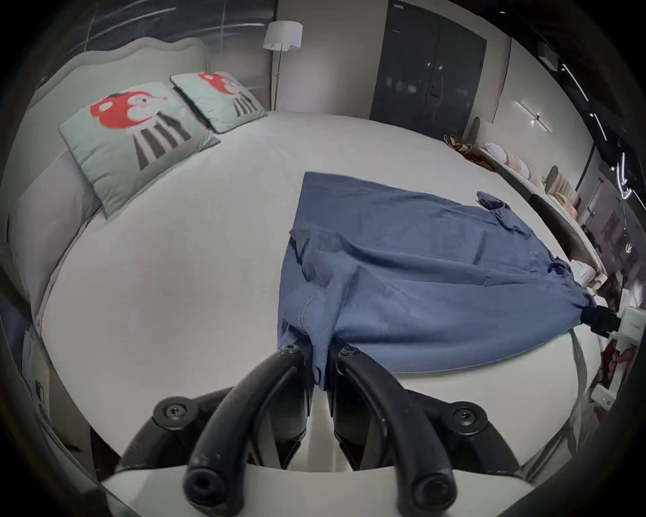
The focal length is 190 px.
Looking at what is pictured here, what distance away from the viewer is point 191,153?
0.399 meters

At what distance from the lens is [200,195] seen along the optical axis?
28.0 centimetres

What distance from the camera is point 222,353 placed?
0.439ft

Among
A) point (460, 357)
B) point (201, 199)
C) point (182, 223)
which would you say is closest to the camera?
point (460, 357)

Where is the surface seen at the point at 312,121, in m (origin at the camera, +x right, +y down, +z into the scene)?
(-0.054, -0.645, 0.750)

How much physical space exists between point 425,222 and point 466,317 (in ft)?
0.522

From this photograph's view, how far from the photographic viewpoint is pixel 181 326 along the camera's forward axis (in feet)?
0.460

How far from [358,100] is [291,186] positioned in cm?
261.1

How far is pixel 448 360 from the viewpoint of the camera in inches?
5.32

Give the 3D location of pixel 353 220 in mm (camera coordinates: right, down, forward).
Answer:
(40, -51, 254)

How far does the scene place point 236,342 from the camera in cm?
14.2

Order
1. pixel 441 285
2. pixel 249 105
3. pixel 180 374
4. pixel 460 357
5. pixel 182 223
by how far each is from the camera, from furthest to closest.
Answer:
1. pixel 249 105
2. pixel 182 223
3. pixel 441 285
4. pixel 460 357
5. pixel 180 374

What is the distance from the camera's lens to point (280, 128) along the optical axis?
2.016 ft

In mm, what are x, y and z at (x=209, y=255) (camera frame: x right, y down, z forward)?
(-134, -3, 198)

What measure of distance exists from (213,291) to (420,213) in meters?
0.311

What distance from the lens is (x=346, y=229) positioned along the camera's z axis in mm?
241

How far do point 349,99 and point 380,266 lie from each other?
8.992 feet

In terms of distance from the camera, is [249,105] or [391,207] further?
[249,105]

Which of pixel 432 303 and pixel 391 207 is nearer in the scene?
pixel 432 303

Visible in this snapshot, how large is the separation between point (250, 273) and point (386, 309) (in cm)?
13.8

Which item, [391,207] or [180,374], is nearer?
[180,374]

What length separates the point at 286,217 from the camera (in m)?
0.250

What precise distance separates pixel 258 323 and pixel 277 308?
2.2 centimetres
